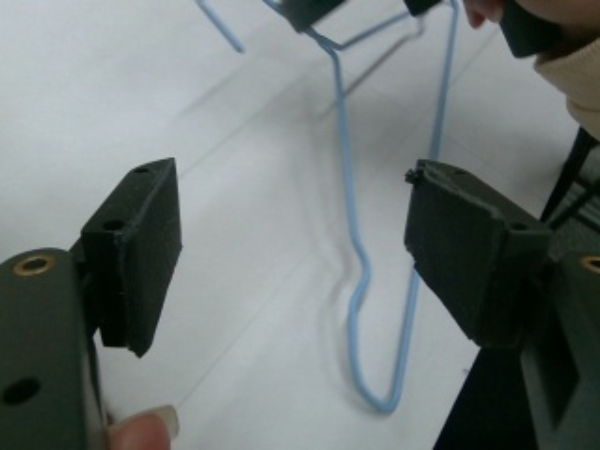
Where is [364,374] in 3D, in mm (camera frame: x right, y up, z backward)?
(33, -77, -214)

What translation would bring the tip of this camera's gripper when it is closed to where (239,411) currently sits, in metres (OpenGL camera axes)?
(-0.025, -0.093, -0.082)

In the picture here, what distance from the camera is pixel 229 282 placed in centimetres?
22.1

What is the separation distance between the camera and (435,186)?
10.3cm

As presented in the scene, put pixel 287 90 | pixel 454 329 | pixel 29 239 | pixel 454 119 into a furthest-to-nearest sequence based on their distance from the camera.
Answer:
1. pixel 454 119
2. pixel 287 90
3. pixel 454 329
4. pixel 29 239

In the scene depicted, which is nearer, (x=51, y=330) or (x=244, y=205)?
(x=51, y=330)

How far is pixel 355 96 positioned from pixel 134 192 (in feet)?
0.849

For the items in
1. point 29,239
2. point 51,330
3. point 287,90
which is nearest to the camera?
point 51,330

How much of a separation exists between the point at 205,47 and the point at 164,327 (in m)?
0.218

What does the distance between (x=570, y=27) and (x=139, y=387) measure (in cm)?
27.9

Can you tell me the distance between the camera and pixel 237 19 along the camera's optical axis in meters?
0.334

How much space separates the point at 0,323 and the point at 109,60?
0.905ft

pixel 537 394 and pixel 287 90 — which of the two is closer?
pixel 537 394

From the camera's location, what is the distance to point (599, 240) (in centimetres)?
129.2

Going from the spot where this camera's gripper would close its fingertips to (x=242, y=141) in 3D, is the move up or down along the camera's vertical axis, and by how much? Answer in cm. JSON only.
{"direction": "up", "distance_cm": 5.2}

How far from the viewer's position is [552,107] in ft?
1.184

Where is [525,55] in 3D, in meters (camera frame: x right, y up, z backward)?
(0.126, 0.095, -0.237)

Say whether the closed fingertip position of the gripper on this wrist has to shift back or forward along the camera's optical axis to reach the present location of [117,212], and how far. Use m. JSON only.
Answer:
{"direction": "back", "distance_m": 0.027}

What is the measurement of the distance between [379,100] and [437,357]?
0.635 feet

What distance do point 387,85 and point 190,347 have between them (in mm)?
251

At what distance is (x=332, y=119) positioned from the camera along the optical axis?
11.83 inches

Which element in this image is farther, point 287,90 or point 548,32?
point 287,90

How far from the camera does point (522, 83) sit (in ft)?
1.212

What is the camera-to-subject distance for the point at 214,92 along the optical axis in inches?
11.37

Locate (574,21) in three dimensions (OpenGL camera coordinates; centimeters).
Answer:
(13.6, 10.2, -21.3)

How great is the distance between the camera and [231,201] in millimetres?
247

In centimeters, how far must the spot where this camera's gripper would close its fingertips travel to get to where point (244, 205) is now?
14.3
